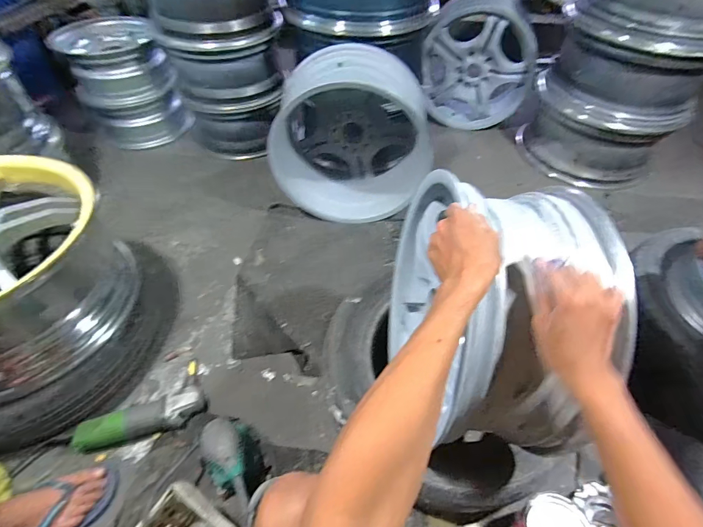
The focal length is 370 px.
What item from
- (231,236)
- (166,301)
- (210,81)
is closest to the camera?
(166,301)

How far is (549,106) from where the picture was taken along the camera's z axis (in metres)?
1.285

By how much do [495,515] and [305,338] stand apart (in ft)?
1.850

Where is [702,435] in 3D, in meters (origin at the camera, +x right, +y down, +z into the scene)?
(0.746, 0.366, 0.725)

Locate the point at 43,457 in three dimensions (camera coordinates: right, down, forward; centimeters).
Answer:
(-65.4, 41.7, 81.5)

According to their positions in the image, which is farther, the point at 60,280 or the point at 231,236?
the point at 231,236

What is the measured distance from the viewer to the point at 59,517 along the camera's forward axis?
70.2cm

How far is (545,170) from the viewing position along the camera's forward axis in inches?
55.11

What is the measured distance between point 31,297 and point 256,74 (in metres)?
1.010

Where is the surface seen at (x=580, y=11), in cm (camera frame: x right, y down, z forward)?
(67.3, -73.4, 106.1)

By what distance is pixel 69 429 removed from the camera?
2.705 ft

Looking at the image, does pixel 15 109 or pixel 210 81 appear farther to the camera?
pixel 210 81

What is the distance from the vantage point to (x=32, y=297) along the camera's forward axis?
27.52 inches

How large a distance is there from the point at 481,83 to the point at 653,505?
146.7 cm

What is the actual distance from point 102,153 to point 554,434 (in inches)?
66.47

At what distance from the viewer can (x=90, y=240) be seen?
2.480ft

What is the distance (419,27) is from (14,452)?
60.22 inches

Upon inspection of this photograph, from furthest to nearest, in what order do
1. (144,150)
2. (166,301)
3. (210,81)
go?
(144,150)
(210,81)
(166,301)

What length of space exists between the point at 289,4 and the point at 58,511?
1399mm

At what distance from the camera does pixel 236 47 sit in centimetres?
128.5

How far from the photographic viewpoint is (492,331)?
429mm

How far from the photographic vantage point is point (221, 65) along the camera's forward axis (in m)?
1.325

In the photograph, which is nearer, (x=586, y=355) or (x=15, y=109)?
(x=586, y=355)
